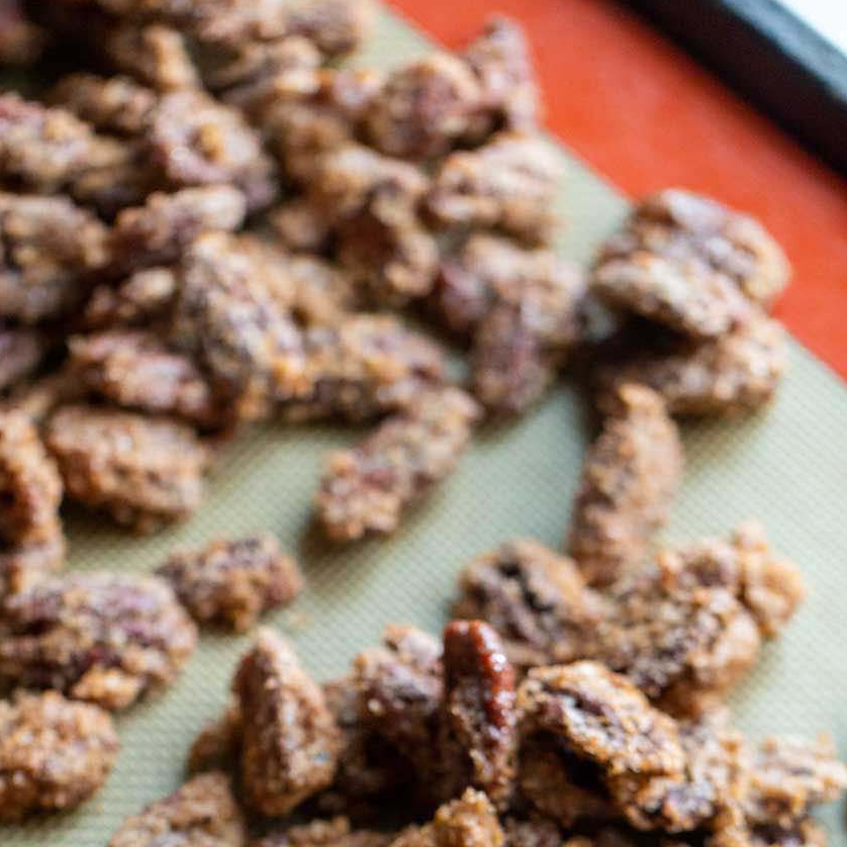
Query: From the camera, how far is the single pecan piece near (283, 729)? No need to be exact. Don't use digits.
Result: Thirty-five centimetres.
